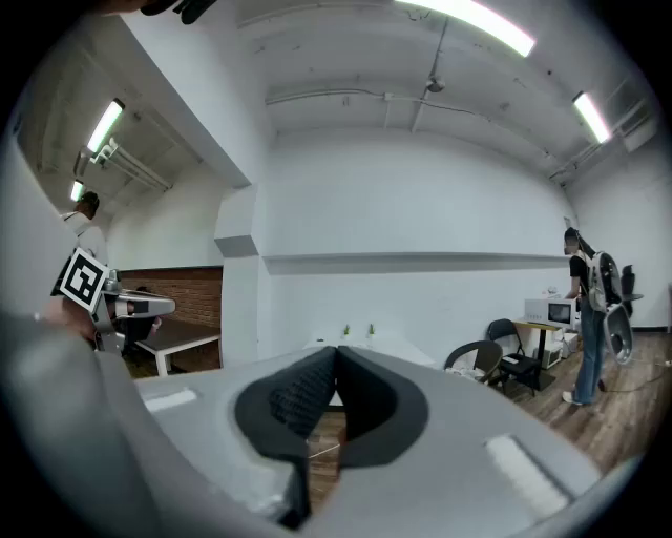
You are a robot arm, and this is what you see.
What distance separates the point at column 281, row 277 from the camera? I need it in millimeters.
1479 mm
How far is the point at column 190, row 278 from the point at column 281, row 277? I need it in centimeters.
134.0 cm
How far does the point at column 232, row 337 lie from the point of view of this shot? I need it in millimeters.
1229 mm
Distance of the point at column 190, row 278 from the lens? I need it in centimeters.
159.6 cm
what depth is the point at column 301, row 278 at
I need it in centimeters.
146.4 cm
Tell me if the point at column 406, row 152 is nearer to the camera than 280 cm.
yes
